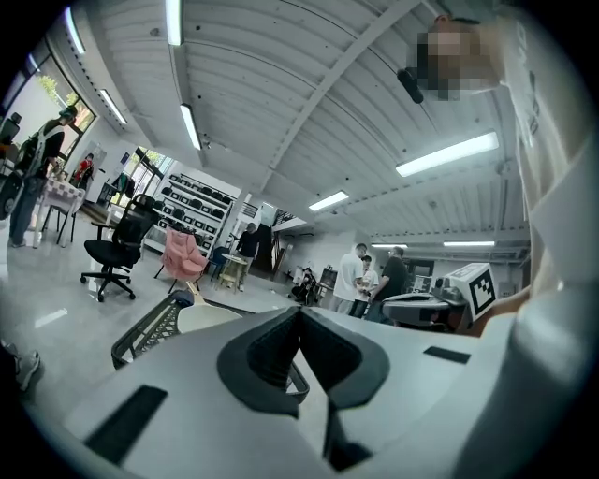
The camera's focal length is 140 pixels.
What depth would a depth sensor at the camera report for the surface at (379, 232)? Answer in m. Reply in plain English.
I'd estimate 4.24 m.
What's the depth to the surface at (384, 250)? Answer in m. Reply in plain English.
Maybe 5.04 m.
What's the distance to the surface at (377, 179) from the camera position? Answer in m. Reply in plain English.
Roughly 2.21 m from the viewpoint.
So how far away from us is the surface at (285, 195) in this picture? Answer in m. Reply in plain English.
Somewhere near 4.11 m.
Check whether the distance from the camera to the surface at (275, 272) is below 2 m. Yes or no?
No.
